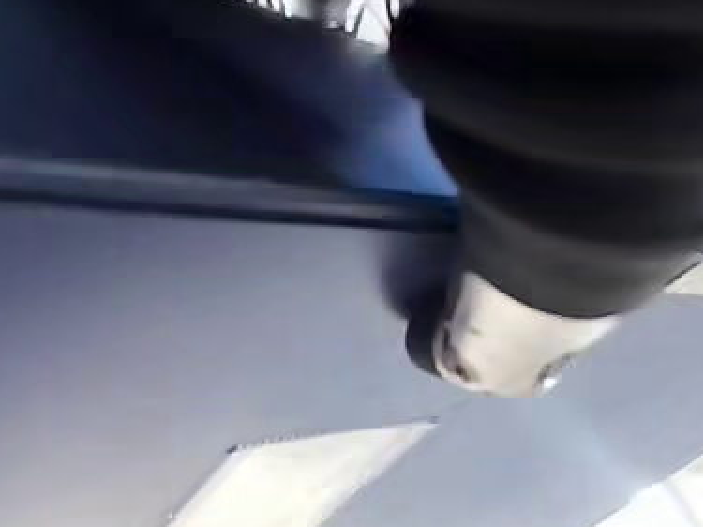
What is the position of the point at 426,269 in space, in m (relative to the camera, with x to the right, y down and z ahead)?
(0.012, 0.001, 0.092)

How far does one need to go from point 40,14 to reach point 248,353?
0.181ft

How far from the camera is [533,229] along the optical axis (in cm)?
5.9

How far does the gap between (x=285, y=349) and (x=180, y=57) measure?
0.158ft

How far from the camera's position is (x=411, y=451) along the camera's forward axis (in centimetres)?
14.5

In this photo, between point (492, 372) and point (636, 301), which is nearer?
point (636, 301)

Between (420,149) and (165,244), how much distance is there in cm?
4.1

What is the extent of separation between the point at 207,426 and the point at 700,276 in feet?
0.416

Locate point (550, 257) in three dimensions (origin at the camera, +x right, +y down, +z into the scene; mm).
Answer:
(22, -1, 64)

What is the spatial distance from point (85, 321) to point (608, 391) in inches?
6.03

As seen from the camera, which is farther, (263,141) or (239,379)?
(239,379)

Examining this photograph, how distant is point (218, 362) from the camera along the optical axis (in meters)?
0.089

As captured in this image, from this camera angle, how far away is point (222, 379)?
0.305 ft

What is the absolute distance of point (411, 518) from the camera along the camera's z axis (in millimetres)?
188

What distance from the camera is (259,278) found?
0.078m

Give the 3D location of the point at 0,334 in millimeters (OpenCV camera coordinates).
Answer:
(-45, 9, 69)

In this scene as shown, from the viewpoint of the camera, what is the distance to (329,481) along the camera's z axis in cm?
13.6

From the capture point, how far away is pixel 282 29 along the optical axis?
3.64 inches

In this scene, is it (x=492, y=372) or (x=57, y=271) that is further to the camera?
(x=492, y=372)

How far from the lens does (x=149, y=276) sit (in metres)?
0.070

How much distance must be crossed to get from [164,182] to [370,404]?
2.82 inches
